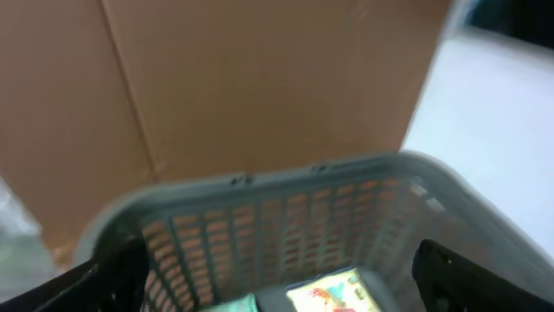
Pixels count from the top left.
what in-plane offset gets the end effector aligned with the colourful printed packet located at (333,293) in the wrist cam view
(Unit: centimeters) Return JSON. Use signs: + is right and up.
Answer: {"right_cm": 8.9, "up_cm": -33.0}
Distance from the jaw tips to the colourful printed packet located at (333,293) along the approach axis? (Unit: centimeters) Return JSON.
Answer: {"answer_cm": 24.2}
